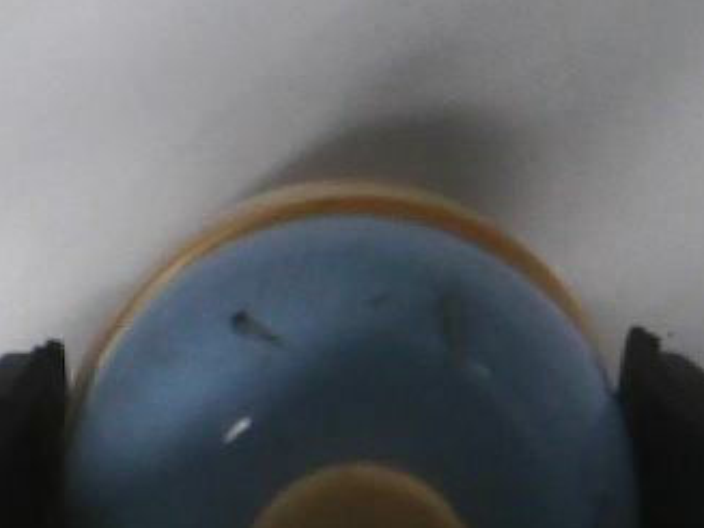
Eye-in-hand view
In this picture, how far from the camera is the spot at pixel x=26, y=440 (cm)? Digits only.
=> 10
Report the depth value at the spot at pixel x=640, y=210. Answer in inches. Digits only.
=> 6
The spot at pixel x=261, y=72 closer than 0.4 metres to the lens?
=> yes
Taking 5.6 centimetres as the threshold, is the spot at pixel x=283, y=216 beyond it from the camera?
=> yes
